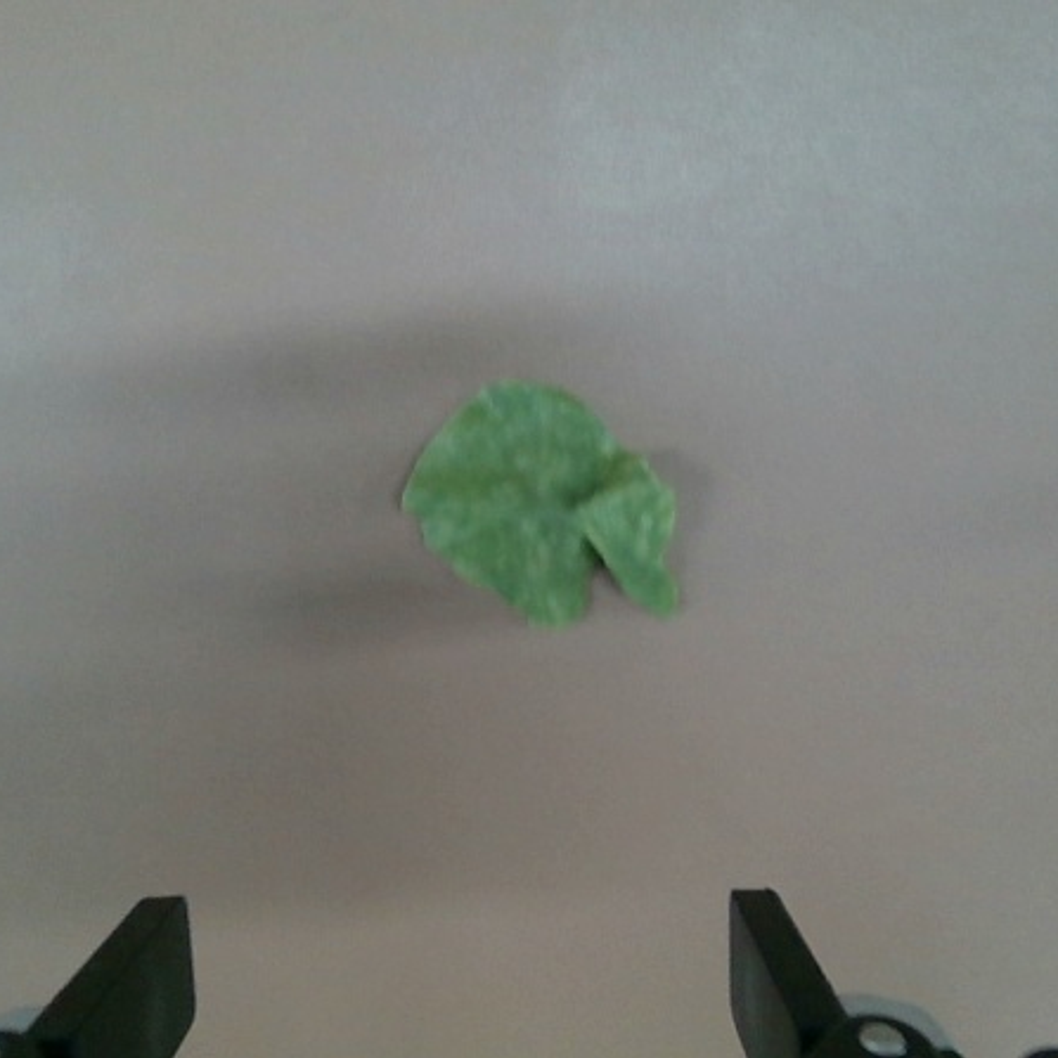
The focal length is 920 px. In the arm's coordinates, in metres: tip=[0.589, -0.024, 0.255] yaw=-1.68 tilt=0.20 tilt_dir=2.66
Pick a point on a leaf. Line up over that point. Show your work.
Leaf: pixel (526, 495)
Going straight down, the gripper lands at: (536, 530)
Error right in the picture ≈ -0.005 m
Error up in the picture ≈ 0.016 m
Picture right, in the arm's axes = (cos(yaw), sin(yaw)) = (cos(-1.68), sin(-1.68)) = (-0.109, -0.994)
Picture up, in the arm's axes = (-sin(yaw), cos(yaw)) = (0.994, -0.109)
Move = error right * picture right + error up * picture up = -0.005 * (-0.109, -0.994) + 0.016 * (0.994, -0.109) = (0.016, 0.003) m
New position = tip + move = (0.589, -0.024) + (0.016, 0.003) = (0.605, -0.021) m
Distance to move = sqrt(0.016^2 + 0.003^2) = 0.016 m
Lined up before the move (within 0.02 m)? 0.016 < 0.02, so yes
